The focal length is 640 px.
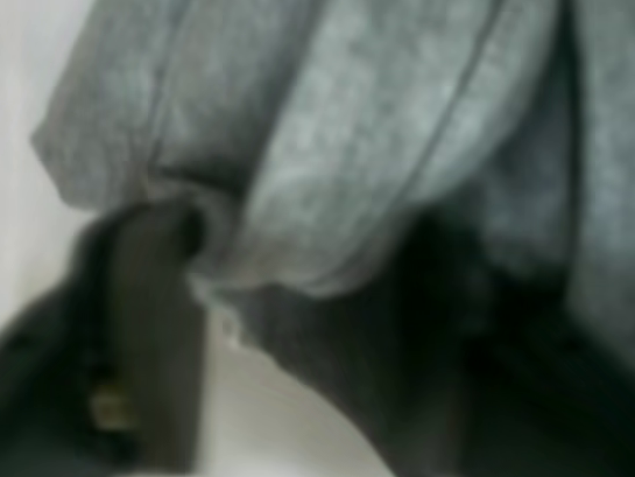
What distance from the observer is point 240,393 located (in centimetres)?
15.2

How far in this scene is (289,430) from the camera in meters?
0.15

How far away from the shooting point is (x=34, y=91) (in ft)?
0.55

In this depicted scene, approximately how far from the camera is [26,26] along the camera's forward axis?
17.0 centimetres

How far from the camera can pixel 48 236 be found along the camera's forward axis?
0.16 meters
